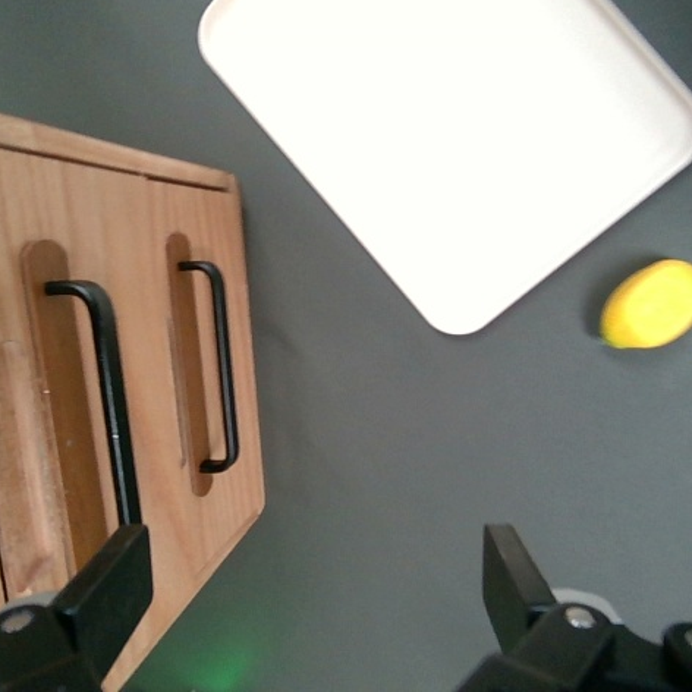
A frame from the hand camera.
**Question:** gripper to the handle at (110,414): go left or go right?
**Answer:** left

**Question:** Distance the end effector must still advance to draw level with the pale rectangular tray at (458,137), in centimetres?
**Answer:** approximately 36.0cm

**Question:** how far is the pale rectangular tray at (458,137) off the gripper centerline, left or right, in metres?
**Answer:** right 0.104m

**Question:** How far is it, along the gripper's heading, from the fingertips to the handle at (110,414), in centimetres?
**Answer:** approximately 14.6cm

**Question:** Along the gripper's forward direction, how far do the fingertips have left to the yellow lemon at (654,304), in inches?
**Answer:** approximately 11.7in

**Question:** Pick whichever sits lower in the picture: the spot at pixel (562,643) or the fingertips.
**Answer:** the spot at pixel (562,643)

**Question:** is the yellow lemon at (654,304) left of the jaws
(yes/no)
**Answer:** no

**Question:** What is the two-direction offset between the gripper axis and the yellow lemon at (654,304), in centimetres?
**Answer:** right 25.0cm, up 4.5cm

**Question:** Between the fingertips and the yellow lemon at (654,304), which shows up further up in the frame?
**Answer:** the yellow lemon at (654,304)

